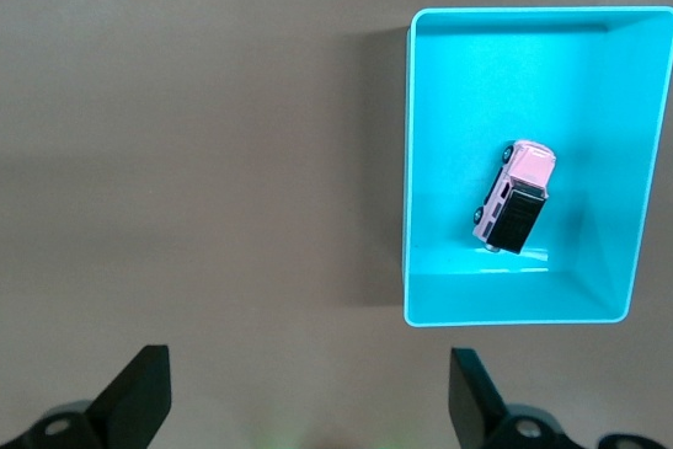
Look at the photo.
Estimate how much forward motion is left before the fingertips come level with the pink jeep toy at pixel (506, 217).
325 millimeters
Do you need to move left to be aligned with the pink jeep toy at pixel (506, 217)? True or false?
False
